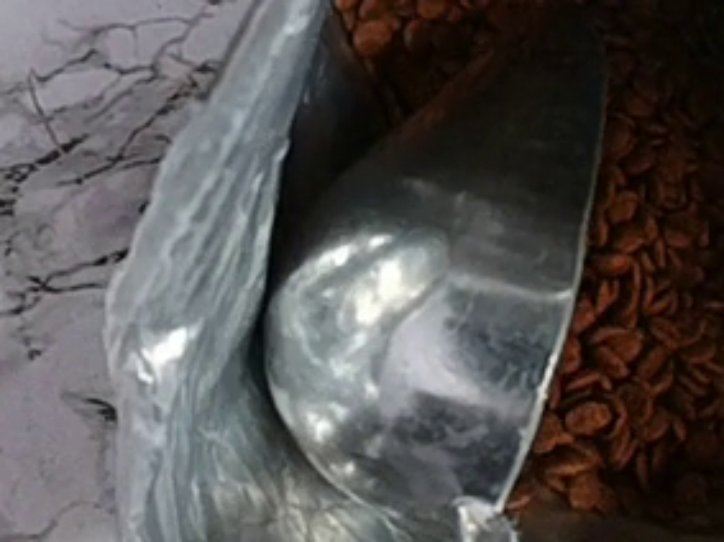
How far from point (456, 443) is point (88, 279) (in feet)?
0.331

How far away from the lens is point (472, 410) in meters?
0.113

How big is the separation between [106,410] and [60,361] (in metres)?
0.014

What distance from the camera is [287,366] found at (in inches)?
4.70

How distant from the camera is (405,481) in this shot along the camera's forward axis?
0.115m

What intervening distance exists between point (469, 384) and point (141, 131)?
0.389ft

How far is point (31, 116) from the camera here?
187 mm

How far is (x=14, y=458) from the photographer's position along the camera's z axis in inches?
6.37

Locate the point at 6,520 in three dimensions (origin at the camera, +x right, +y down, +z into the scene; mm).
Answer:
(-70, 49, 157)

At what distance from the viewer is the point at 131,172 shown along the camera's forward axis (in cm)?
19.4

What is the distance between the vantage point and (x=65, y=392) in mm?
171

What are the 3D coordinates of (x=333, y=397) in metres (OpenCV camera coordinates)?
(-0.004, 0.017, 0.118)

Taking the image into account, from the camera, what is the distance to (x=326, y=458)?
0.119 metres

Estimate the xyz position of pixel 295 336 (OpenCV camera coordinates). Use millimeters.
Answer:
(-9, 9, 118)

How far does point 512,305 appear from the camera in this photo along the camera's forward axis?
0.374ft
